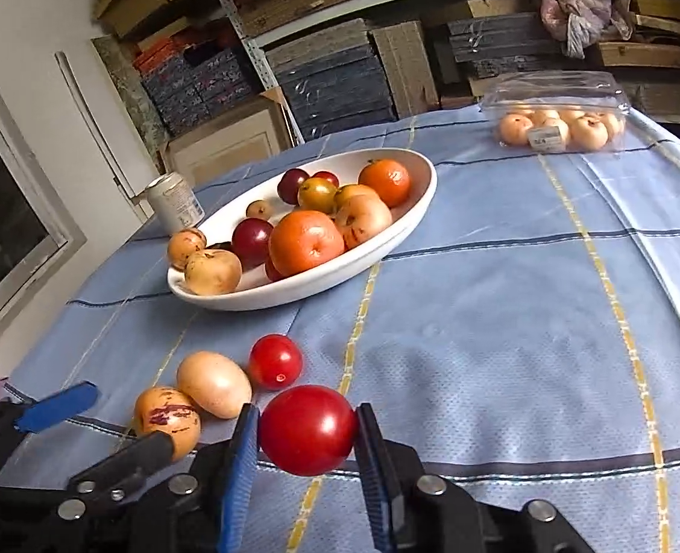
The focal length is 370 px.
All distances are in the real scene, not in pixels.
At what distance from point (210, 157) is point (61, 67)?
85.4 cm

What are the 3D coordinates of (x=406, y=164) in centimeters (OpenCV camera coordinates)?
(6.5, -10.9, 34.3)

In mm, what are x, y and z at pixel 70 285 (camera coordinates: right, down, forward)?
(-1029, 3, 1155)

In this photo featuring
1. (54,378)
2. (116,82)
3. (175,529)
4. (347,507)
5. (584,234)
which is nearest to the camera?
(175,529)

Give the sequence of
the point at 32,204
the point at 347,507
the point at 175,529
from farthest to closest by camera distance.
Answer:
the point at 32,204, the point at 347,507, the point at 175,529

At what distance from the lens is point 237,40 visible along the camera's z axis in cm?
129.5

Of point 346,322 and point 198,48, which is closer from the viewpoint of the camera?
point 346,322

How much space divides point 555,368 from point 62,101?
5.815ft

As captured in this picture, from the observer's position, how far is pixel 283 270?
0.237 m

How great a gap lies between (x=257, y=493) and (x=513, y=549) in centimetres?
13.3

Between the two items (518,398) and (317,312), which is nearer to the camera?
(518,398)

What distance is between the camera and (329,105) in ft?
4.393

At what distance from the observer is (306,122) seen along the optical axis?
55.07 inches

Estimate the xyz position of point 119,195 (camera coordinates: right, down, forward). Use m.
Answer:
(-0.947, -0.386, 1.392)

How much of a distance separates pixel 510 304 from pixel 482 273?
3.5 centimetres

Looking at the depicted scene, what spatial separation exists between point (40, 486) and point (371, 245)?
322 mm

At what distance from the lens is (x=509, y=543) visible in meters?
0.060

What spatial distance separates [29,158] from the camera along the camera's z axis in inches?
40.35

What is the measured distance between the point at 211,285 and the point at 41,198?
56.33 inches

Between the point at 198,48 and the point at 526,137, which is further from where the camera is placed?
the point at 198,48

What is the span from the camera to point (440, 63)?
121.7cm

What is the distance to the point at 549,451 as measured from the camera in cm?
12.6

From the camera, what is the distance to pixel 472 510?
6.4 cm
